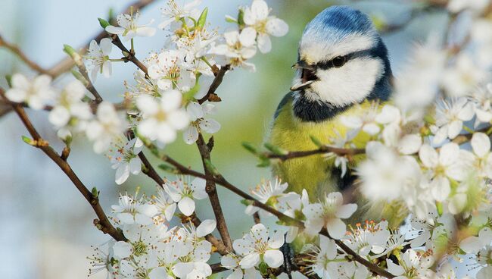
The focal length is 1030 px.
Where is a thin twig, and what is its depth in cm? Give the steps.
Pixel: (213, 192)
Opposite edges: (200, 133), (228, 249)
Size in pixels = sqrt((228 - 200)**2 + (249 - 133)**2) = 119 px
Actual size ~ 2.8 cm
Distance = focal length * actual size / size in pixels = 1030 * 2.8 / 119 = 24.2 cm
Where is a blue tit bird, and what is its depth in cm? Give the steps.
Pixel: (330, 95)
Opposite edges: (298, 192), (357, 10)
Size in pixels = sqrt((357 - 298)**2 + (192 - 10)**2) = 191 px
Actual size ~ 5.7 cm
Distance = focal length * actual size / size in pixels = 1030 * 5.7 / 191 = 30.7 cm
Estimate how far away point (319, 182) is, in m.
0.30
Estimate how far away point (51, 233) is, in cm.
35.6
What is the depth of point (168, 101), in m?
0.20
